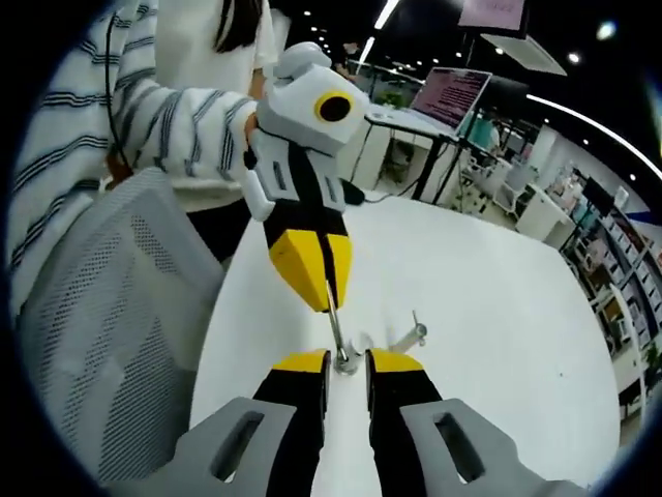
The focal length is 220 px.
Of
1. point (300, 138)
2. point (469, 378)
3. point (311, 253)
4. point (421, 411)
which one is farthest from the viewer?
point (469, 378)

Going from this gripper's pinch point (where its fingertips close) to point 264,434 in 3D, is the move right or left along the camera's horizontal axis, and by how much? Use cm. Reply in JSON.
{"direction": "left", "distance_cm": 2.6}

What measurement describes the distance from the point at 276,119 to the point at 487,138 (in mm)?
1831

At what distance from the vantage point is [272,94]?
11.6cm

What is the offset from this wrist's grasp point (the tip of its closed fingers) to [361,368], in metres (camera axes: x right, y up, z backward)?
(0.017, -0.058, -0.081)

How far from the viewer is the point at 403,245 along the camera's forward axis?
0.371 metres

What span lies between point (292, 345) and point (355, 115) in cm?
21.8

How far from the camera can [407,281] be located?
0.312 m

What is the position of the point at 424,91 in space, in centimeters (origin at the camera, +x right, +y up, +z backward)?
(30.4, 59.2, -60.0)

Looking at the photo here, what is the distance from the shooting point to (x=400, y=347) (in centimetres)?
20.5

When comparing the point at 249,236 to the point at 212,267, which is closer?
the point at 212,267

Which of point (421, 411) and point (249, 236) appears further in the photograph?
point (249, 236)

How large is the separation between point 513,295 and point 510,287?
2.4cm

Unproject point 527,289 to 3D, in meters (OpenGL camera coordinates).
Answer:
(0.431, -0.083, -0.370)

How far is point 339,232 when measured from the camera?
149 mm

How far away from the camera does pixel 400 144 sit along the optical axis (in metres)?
2.259

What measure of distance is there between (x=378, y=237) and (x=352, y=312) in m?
0.160

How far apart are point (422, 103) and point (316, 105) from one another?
72.1 centimetres

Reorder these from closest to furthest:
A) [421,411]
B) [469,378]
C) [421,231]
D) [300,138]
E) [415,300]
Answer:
[421,411] → [300,138] → [469,378] → [415,300] → [421,231]

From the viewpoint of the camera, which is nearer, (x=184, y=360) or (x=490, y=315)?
(x=184, y=360)

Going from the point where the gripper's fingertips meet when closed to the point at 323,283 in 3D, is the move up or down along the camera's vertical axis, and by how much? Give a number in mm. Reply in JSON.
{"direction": "up", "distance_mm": 46}

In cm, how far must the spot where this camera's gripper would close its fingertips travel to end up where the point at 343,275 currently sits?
4.9

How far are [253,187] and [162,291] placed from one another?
0.164m

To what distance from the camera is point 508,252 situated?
1.518ft

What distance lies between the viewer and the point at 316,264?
4.67 inches

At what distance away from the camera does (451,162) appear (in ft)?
5.780

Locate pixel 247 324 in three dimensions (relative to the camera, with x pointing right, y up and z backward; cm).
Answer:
(-10.1, -7.7, -21.3)
